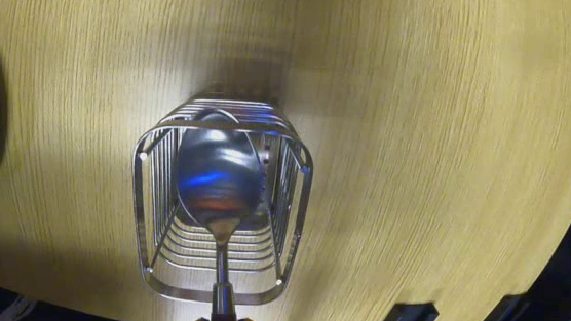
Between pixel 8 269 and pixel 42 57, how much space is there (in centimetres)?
26.1

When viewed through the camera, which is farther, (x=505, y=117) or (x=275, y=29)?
(x=505, y=117)

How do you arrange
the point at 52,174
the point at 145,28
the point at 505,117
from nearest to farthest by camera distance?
the point at 145,28 → the point at 52,174 → the point at 505,117

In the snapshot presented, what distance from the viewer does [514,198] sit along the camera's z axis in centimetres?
26.9

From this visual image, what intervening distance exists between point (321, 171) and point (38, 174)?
0.741 ft

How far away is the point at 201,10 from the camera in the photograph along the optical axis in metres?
0.20

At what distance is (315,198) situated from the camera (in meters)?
0.25

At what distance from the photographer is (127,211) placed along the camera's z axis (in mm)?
240

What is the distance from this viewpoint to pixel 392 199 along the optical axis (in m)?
0.25

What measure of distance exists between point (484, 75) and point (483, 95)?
0.063ft

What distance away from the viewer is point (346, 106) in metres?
0.23

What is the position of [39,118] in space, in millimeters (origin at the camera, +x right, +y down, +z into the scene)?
(-184, -42, 206)

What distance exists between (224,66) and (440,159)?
17.9 centimetres

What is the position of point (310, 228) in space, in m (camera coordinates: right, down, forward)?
(0.020, 0.059, 0.255)

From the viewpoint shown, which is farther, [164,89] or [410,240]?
[410,240]

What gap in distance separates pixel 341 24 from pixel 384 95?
0.06 metres

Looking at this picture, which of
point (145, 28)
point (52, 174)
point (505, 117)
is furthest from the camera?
point (505, 117)

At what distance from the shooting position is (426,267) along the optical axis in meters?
0.28

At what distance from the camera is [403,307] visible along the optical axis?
29.6cm

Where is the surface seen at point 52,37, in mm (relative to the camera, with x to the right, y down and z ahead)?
(-163, -110, 188)

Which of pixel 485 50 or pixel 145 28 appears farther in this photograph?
pixel 485 50

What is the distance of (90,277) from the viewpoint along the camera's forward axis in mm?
261

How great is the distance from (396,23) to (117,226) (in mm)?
279
